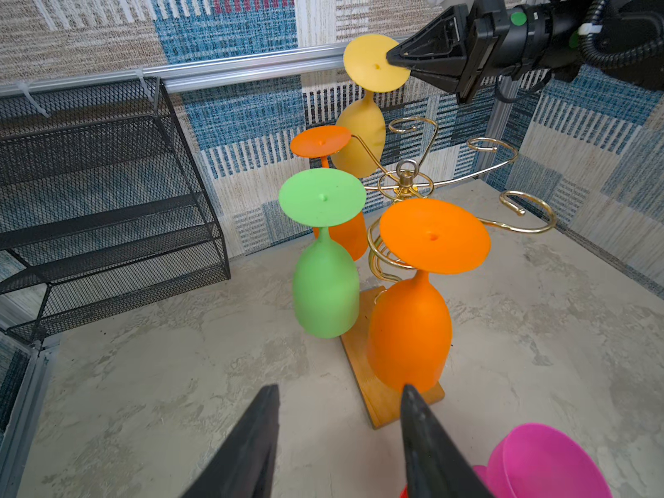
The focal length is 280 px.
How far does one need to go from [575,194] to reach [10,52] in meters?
1.069

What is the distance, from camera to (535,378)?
1.504 feet

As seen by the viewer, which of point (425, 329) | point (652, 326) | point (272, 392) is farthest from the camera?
point (652, 326)

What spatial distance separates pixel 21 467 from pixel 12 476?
1.2 centimetres

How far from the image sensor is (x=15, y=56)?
0.361 meters

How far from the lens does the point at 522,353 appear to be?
0.486 metres

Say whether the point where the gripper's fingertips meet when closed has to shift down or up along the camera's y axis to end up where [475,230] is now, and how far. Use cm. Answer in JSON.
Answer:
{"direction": "up", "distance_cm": 6.1}

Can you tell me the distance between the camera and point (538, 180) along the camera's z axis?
2.451ft

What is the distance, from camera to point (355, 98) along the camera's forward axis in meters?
0.597

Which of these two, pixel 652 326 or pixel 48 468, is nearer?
pixel 48 468

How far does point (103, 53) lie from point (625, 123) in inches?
36.74

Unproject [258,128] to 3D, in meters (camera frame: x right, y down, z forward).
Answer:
(-0.146, -0.225, 0.551)

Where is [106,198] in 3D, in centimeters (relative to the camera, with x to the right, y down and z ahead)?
(-41.2, -8.7, 51.4)

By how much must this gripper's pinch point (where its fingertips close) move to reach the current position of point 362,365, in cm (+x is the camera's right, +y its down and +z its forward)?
(4.9, 13.2, 37.2)

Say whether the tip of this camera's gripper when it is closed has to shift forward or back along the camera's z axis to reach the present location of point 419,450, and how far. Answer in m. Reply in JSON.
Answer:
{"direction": "back", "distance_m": 0.017}

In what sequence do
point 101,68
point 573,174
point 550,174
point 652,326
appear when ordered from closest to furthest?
point 101,68 < point 652,326 < point 573,174 < point 550,174

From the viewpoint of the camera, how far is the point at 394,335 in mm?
252

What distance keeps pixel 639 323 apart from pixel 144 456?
864 millimetres

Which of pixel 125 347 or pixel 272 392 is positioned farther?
pixel 125 347

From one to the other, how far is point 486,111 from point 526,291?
48.5cm

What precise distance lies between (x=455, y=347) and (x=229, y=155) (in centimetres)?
54.9

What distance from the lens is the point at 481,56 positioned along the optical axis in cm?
26.8

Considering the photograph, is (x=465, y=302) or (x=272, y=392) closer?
(x=272, y=392)

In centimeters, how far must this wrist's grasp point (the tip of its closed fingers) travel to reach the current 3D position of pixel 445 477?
4.1

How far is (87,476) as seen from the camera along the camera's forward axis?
0.406 meters

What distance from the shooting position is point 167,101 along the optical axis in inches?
16.13

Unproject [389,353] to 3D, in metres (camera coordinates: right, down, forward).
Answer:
(0.053, 0.091, 0.262)
